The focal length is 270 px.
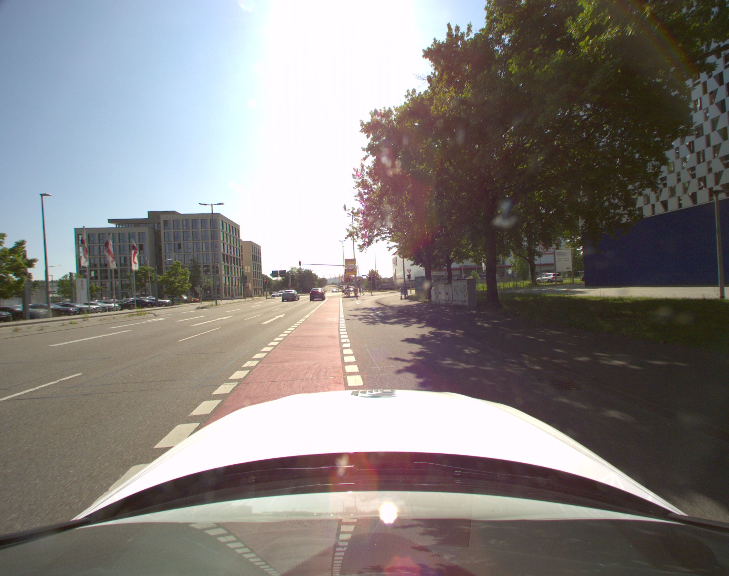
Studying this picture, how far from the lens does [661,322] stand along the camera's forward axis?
23.7ft

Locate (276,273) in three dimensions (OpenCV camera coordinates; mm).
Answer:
(-24327, -3413, 71319)

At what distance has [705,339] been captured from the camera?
5604 millimetres

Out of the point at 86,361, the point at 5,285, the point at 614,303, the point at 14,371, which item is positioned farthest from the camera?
the point at 5,285

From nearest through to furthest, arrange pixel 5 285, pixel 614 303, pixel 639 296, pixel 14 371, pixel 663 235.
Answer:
pixel 14 371 < pixel 614 303 < pixel 639 296 < pixel 663 235 < pixel 5 285

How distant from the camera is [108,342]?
334 inches

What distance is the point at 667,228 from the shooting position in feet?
58.7

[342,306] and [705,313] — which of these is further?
[342,306]

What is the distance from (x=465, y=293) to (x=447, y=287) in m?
2.44

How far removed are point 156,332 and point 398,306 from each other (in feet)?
47.4

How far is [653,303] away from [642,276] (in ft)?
42.5

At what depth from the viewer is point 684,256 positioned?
17.1 meters

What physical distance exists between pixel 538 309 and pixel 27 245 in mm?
33783

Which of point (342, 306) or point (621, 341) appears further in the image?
point (342, 306)

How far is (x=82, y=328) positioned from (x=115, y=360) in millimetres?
8881

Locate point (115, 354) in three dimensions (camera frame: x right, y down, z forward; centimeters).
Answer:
(-636, 168, 684)

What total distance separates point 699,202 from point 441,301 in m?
15.9

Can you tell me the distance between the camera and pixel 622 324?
7.32 m

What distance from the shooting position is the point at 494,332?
8070 mm

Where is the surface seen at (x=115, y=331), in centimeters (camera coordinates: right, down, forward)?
(-1019, 177, 1092)

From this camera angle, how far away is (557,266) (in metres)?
31.1

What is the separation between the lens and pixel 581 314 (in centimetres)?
982

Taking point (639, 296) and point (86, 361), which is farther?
point (639, 296)
